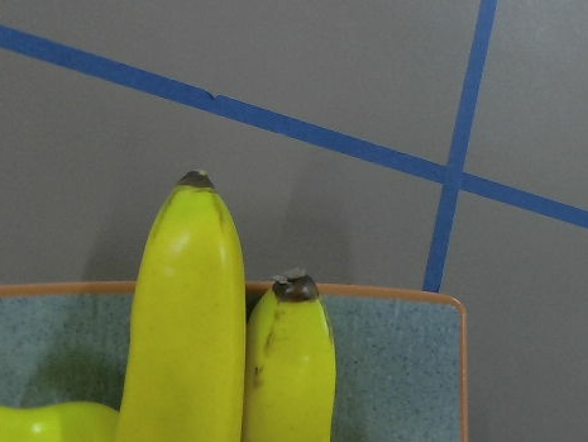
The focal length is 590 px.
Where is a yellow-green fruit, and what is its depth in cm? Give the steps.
Position in the image: (288, 347)
Endpoints: (245, 379), (334, 384)
Apparent span = √((334 - 245)² + (384 - 379)²) = 89 px
Physical span ≈ 3.2 cm
Distance from the camera = focal length × physical span / apparent span = 590 × 3.2 / 89 = 21.2 cm
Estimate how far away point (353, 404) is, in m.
0.25
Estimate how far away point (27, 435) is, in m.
0.19
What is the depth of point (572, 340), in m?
0.34
